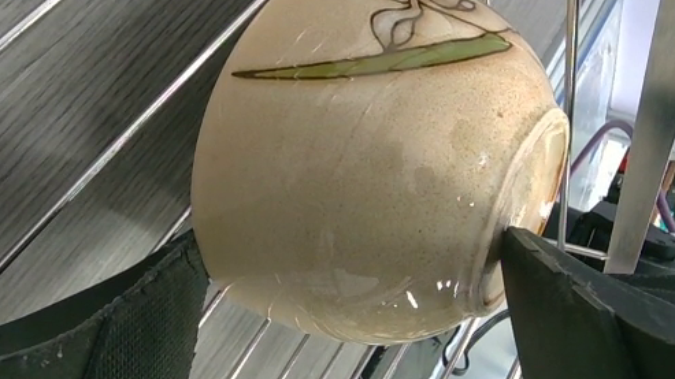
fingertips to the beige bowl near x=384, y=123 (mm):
48
